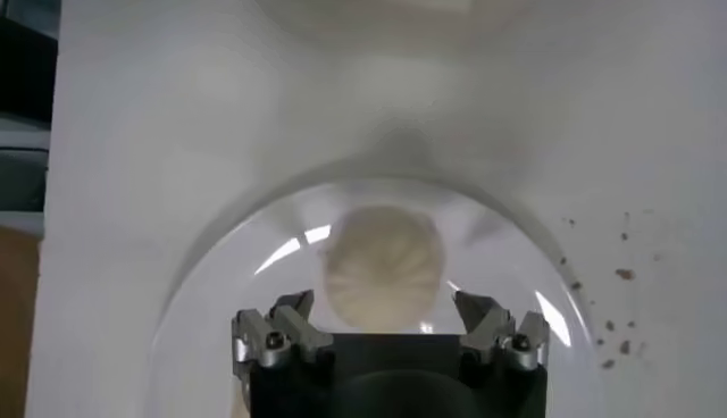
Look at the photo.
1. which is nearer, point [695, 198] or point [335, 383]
point [335, 383]
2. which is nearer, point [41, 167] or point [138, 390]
point [138, 390]
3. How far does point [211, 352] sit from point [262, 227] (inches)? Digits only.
3.9
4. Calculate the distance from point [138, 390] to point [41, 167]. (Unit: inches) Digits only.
29.8
